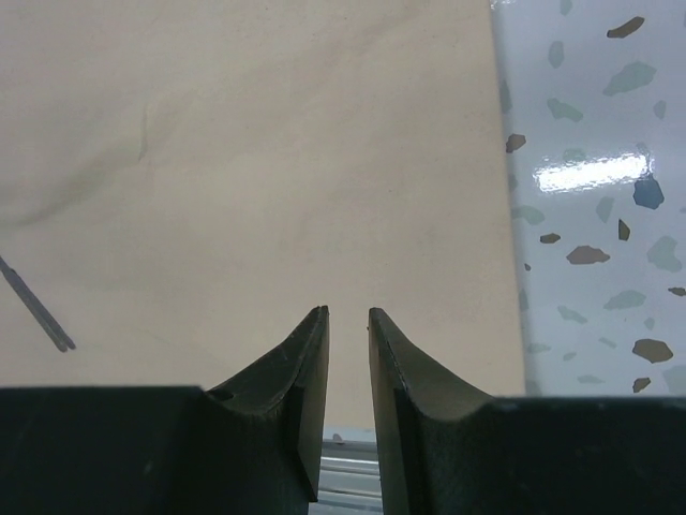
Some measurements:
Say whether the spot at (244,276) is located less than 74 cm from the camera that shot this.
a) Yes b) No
a
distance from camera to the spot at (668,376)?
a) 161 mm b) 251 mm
b
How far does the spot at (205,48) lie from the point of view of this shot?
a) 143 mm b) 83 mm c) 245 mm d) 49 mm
c
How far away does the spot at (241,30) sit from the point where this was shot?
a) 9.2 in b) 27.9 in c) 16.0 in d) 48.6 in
a
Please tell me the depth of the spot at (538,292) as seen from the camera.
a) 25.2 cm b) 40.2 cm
a
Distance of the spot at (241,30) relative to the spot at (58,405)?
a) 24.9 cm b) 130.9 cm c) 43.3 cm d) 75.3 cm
a
